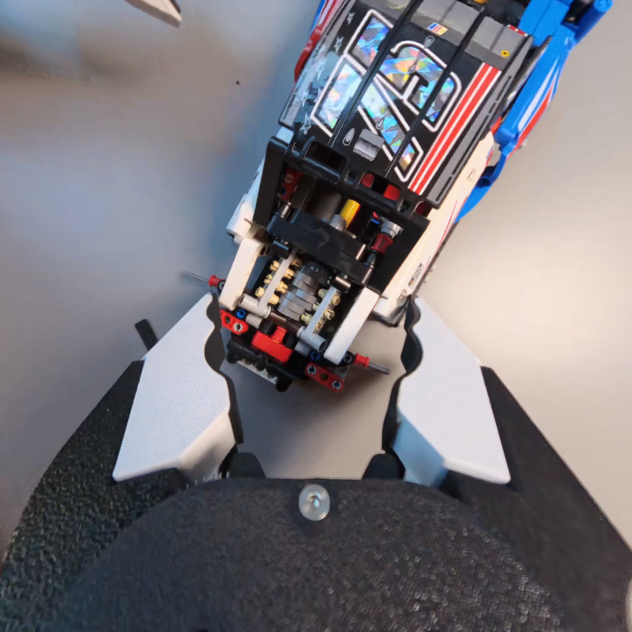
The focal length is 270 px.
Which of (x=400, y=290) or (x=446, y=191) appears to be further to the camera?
(x=400, y=290)

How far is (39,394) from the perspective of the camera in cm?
18.5

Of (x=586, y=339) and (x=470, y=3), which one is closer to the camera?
(x=470, y=3)

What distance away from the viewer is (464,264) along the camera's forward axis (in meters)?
0.168

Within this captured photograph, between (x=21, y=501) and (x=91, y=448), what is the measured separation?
0.731 feet

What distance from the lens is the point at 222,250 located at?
176 millimetres

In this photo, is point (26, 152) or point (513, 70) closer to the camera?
point (513, 70)

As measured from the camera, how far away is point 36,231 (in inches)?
7.19

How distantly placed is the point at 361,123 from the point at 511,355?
0.159 m

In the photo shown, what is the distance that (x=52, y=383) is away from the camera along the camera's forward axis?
184 millimetres

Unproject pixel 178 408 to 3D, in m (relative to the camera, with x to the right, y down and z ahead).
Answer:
(-0.037, 0.025, 0.071)

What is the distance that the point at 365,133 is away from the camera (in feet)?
0.334

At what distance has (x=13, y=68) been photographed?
0.593ft

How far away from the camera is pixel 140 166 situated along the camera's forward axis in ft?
0.584

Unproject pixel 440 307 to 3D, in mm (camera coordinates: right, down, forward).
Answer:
(80, -6, 169)

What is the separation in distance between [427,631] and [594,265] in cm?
21.4

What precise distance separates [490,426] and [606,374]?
0.546 ft
